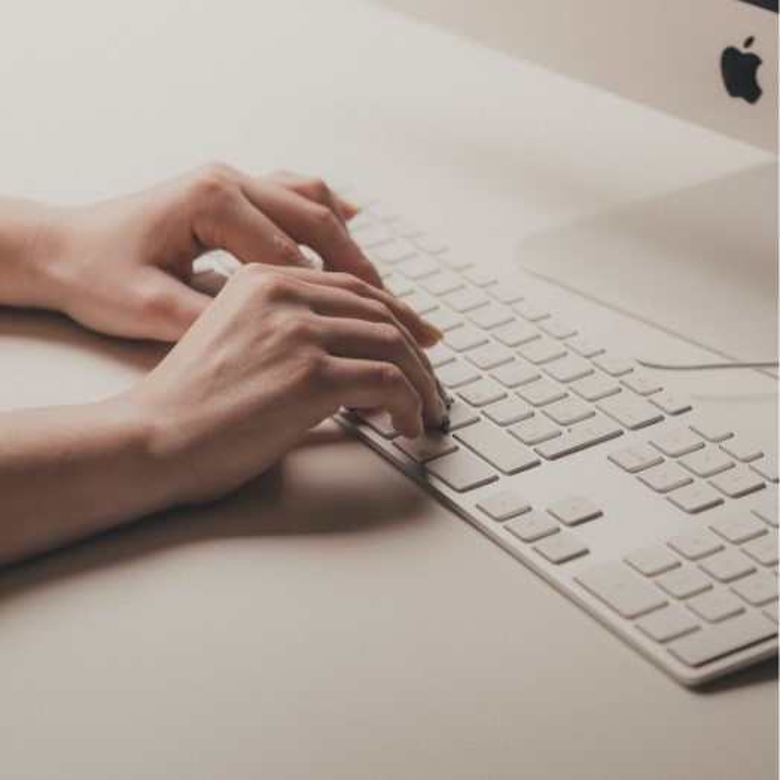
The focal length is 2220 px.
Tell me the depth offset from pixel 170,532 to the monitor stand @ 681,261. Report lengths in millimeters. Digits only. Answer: 192
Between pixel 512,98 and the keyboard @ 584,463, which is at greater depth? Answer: pixel 512,98
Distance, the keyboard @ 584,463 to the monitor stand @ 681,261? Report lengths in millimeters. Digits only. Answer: 200
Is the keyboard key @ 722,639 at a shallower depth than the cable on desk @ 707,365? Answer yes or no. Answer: yes
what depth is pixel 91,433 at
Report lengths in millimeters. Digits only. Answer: 822
